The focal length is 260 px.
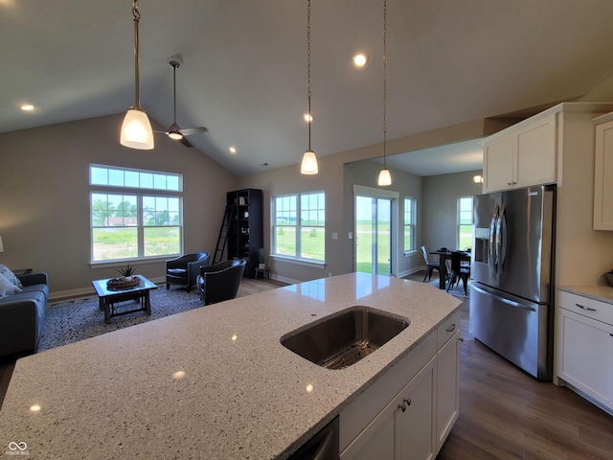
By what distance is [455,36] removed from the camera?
2449mm

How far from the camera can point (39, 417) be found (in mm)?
740

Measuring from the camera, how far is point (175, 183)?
6281 millimetres

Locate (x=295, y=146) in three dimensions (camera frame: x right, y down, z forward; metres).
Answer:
(-0.21, -1.61, 4.99)

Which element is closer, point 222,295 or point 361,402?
point 361,402

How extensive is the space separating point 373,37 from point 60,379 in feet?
11.3

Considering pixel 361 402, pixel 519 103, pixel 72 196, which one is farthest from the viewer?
pixel 72 196

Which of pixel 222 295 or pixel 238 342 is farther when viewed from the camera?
pixel 222 295

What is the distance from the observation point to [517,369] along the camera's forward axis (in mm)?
2527

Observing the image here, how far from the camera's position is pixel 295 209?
235 inches

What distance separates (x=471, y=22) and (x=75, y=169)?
6493 mm

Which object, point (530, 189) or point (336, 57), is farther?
point (336, 57)

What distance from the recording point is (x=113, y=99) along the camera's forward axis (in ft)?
14.5

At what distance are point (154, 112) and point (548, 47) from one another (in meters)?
6.53

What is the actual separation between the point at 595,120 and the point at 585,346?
1885 millimetres

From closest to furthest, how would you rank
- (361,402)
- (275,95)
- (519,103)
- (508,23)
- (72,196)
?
(361,402)
(508,23)
(519,103)
(275,95)
(72,196)

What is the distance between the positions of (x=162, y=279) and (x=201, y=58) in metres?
4.63

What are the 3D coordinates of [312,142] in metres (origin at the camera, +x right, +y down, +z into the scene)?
(0.11, -1.60, 4.74)

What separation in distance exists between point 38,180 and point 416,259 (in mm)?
8431

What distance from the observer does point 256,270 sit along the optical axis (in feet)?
21.0

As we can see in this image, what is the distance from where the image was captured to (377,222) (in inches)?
231

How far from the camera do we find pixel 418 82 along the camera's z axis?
302 cm

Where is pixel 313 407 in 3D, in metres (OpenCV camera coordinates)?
(0.02, 0.53, 0.78)
